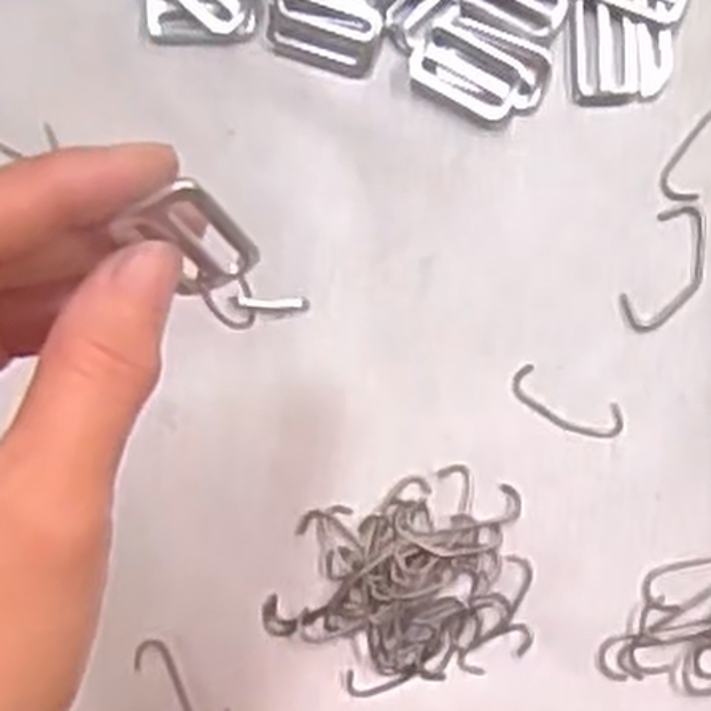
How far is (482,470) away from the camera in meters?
0.364

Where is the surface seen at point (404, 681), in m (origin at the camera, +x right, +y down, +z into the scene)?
(0.015, 0.096, 0.359)

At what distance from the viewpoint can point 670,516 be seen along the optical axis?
35.5 cm

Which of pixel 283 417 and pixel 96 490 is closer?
pixel 96 490

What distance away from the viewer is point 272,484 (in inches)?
14.56

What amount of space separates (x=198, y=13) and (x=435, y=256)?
0.103 meters

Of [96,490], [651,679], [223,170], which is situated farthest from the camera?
[223,170]

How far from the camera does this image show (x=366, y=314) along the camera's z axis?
374 millimetres

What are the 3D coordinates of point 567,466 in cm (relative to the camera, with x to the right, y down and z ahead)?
(6.3, 3.3, 36.0)

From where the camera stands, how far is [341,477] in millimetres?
368

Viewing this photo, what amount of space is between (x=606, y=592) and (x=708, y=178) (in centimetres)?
12.7

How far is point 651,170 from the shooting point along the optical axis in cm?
36.6

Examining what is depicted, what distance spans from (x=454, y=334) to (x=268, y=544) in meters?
0.083

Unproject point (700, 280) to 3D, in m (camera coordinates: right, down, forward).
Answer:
(0.102, -0.022, 0.360)

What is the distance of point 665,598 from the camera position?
13.81 inches

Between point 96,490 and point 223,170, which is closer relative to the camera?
point 96,490

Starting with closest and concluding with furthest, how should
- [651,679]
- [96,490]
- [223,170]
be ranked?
[96,490], [651,679], [223,170]

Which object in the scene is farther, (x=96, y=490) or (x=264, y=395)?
(x=264, y=395)

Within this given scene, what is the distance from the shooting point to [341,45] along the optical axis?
383 mm

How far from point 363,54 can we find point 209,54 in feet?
0.155

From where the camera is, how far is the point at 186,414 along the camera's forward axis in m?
0.375

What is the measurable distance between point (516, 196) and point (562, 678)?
0.144 meters

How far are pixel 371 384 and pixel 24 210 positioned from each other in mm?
165
